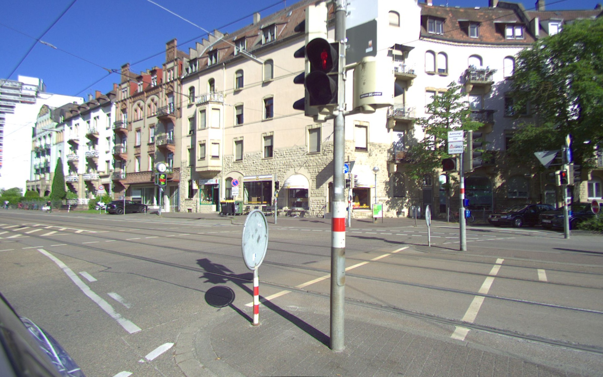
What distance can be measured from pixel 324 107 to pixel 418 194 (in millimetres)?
25163

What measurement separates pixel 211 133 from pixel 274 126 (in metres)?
7.65

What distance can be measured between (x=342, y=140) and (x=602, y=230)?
1513 cm

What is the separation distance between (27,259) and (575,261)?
13.1 meters

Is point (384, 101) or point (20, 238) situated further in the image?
point (20, 238)

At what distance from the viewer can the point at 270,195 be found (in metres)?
29.1

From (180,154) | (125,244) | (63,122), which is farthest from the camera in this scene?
(63,122)

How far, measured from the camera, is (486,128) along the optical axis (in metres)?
27.5

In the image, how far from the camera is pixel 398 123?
25.7m

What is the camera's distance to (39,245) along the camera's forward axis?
33.9 ft

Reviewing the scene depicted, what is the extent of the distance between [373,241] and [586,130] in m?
19.3

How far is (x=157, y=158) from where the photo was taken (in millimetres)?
39137

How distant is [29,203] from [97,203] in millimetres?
20381

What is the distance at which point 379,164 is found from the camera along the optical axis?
25.0 meters

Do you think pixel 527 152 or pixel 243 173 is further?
pixel 243 173

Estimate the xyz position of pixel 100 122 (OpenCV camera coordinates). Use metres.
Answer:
(-30.26, -9.80, 48.38)

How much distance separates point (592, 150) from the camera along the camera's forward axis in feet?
81.3

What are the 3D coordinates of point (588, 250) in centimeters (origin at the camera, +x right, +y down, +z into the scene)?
(877, 185, 942)

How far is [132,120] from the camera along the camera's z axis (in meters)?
43.2

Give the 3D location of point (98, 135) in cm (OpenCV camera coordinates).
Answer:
(-3080, -784, 4861)

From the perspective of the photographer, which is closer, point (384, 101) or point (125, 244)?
point (384, 101)

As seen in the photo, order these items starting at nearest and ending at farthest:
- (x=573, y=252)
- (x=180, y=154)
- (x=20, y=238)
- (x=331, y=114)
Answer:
(x=331, y=114) < (x=573, y=252) < (x=20, y=238) < (x=180, y=154)

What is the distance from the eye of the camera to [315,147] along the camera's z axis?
25.5 metres
